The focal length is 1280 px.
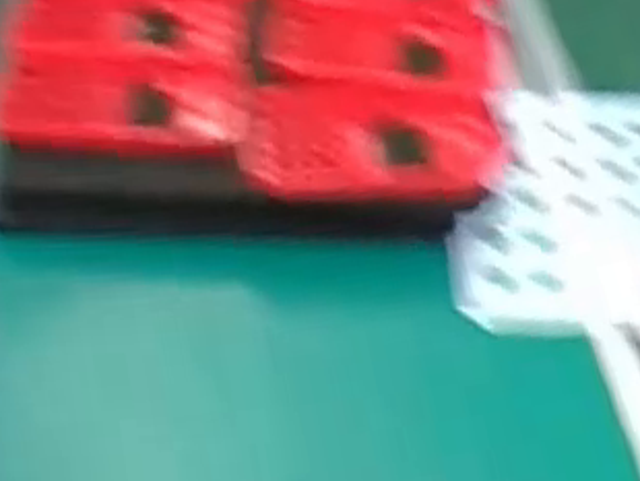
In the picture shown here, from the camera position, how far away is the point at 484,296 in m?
0.66

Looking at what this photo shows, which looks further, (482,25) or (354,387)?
(354,387)

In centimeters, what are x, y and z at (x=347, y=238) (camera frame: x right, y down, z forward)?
(1.5, -0.1, 68.0)

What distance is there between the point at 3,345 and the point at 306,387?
35.1 centimetres

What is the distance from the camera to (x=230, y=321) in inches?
56.85

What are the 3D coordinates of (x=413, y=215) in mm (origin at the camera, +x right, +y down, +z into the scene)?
(48, -13, 654)

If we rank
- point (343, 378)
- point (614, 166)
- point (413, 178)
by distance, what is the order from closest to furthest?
point (413, 178), point (614, 166), point (343, 378)

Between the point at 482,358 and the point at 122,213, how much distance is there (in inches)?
34.21

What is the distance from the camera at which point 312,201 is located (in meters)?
0.64

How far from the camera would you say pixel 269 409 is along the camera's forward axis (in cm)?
152.4

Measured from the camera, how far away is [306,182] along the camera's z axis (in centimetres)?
63.4

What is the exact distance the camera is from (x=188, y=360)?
143.8cm

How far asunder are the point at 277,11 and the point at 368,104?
9.0 centimetres

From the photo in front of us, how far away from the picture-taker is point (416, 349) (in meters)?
1.47

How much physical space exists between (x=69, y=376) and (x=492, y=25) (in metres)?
0.86

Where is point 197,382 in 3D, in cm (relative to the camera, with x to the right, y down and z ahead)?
(-14.0, 16.2, 146.2)

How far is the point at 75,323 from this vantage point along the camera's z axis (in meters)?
1.42

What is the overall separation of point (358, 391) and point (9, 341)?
0.41 m

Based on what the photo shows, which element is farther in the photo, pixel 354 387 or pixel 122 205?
pixel 354 387

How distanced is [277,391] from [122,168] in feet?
2.96

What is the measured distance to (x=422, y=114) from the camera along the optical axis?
0.68 meters

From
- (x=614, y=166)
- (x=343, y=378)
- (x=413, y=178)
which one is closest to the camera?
(x=413, y=178)
